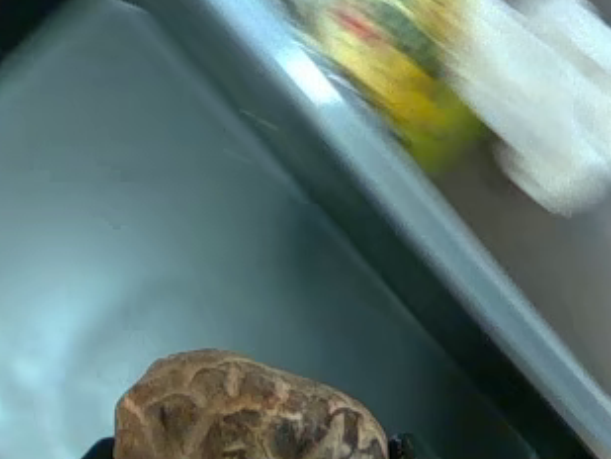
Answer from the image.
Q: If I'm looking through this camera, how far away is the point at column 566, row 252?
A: About 0.249m.
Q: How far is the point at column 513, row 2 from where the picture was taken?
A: That's 0.238m.
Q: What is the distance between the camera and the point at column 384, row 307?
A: It's 0.237m away.
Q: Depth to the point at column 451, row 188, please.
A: 0.240m.
